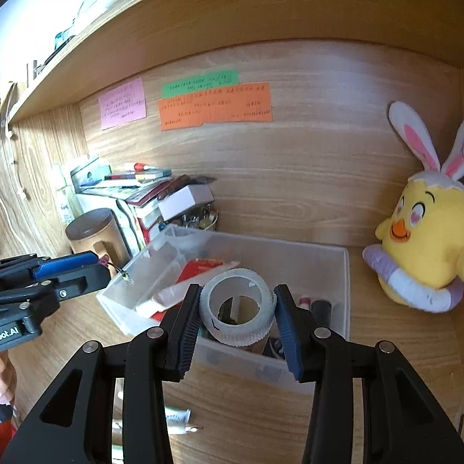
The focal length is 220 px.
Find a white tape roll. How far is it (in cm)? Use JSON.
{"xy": [235, 282], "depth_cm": 11.5}
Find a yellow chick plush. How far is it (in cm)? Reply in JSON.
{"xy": [423, 260], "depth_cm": 17.7}
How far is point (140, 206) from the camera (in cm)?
33.2
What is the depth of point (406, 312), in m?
0.23
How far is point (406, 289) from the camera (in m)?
0.18
